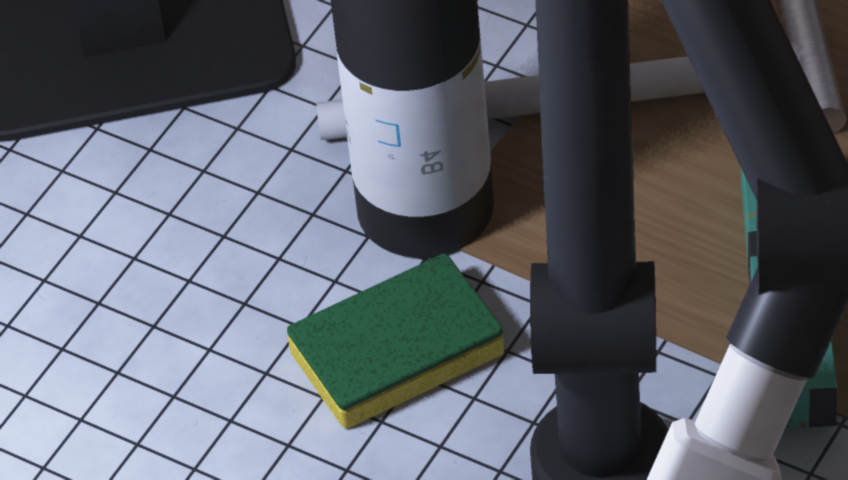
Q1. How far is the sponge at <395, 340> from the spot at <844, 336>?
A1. 0.28 m

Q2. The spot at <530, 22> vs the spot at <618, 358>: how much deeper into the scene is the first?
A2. 0.39 m

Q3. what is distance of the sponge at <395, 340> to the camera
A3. 2.29 m

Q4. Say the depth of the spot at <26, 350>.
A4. 2.33 m

